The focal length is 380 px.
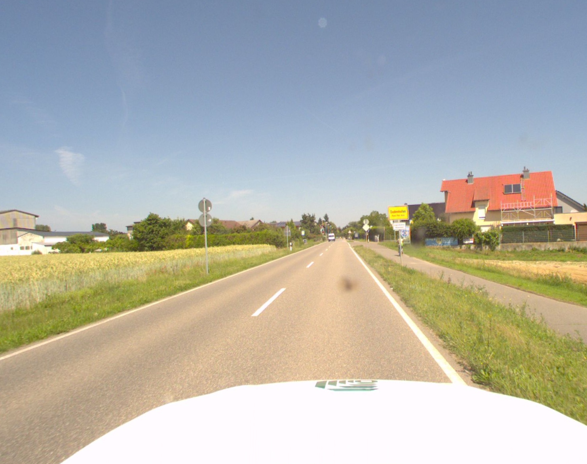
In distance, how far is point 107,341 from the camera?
6629 mm

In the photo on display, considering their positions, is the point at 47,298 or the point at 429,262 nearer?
the point at 47,298

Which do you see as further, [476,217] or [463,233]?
[476,217]

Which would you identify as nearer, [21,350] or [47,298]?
[21,350]

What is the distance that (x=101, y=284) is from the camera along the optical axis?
12872 millimetres

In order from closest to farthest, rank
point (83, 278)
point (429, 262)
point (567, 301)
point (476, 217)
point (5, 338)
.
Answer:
point (5, 338), point (567, 301), point (83, 278), point (429, 262), point (476, 217)

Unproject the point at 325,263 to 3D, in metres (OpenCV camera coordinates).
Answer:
(1.97, 1.82, 22.18)

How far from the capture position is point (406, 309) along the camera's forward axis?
25.3 ft

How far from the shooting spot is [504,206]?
160 ft

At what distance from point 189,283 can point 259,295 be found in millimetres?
4105

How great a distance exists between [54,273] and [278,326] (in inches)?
330

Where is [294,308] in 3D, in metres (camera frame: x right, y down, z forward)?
(0.08, 1.66, 8.46)

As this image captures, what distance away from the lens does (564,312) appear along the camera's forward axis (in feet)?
27.3

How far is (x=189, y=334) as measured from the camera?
6565 mm

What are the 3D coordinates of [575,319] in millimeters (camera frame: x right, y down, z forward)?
(6101, 1873, 7571)

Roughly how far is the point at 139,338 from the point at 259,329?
1.90 meters

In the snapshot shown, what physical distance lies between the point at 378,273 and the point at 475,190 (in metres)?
45.7

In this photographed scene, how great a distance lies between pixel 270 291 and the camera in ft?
36.7

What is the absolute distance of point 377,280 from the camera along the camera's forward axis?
1314 cm

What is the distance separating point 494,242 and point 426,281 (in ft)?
114

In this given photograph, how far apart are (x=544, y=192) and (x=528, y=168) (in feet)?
16.1

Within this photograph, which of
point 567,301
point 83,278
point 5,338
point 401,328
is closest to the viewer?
point 401,328

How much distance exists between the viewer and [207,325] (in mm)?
7258
